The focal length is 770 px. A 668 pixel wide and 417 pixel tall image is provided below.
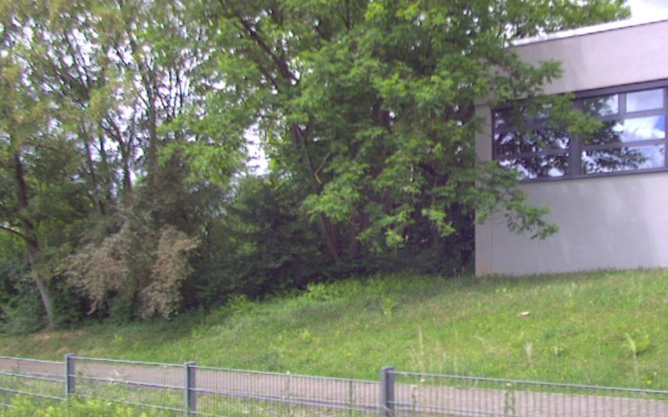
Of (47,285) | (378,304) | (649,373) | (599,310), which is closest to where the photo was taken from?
(649,373)

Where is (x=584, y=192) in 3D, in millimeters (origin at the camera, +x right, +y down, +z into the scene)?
(7893, -538, 23639)

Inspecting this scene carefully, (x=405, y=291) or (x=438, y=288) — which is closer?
(x=438, y=288)

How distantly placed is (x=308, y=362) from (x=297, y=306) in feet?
22.5

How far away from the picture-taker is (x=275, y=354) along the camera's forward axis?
694 inches

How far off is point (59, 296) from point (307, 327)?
1313cm

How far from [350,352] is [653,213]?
11.3 meters

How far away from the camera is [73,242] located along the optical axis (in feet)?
93.1

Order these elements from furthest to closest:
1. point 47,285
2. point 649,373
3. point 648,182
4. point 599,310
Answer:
point 47,285 → point 648,182 → point 599,310 → point 649,373

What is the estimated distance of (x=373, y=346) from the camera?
54.6 ft

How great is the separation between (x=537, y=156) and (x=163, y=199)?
39.3 ft

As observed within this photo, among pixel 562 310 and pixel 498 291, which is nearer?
pixel 562 310

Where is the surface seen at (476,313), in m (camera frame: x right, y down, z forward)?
(3.17, 2.24, 16.62)

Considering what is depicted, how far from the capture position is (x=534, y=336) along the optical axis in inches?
559

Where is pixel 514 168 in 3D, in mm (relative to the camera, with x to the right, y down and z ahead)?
(4833, -1070, 20328)

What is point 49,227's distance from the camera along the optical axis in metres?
34.2

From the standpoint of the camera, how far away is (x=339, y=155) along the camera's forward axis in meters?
25.2

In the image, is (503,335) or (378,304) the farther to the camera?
(378,304)

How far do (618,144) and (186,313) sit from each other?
15.1m

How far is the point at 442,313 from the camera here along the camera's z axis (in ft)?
57.2

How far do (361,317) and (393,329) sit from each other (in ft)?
6.20

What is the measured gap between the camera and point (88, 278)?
2478 centimetres

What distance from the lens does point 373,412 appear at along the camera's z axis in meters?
10.3
